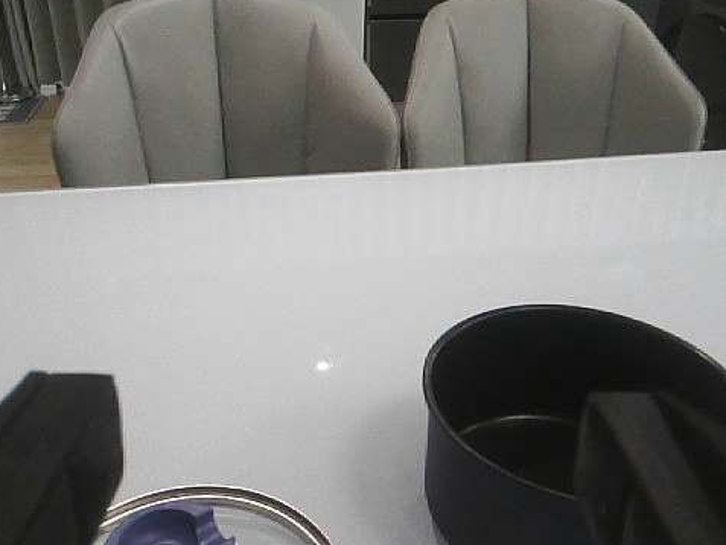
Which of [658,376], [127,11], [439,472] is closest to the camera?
[439,472]

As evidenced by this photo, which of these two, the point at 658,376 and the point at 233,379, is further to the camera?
the point at 233,379

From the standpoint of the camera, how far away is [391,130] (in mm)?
1073

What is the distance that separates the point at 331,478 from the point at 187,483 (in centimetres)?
8.7

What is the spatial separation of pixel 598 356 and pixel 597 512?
1.295ft

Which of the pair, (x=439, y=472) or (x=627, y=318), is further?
(x=627, y=318)

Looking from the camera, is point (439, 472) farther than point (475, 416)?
No

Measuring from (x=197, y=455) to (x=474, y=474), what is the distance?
7.76 inches

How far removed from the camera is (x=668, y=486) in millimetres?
88

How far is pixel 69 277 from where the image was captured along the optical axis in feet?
2.213

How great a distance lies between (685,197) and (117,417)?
0.858 metres

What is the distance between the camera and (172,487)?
1.490 ft

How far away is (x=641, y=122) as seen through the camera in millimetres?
1169

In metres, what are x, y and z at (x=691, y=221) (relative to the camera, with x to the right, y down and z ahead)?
(0.348, -0.054, 0.802)

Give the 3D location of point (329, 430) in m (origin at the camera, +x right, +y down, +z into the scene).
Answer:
(-0.022, 0.104, 0.499)

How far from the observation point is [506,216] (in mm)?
806

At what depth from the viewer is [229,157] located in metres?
1.144

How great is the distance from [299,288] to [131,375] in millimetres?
173

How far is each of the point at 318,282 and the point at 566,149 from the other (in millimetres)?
693

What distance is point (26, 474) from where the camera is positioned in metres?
0.085

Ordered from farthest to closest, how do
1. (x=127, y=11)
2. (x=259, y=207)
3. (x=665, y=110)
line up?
1. (x=665, y=110)
2. (x=127, y=11)
3. (x=259, y=207)

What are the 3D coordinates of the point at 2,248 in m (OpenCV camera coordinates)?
(-0.345, -0.023, 0.718)

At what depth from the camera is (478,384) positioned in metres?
0.483
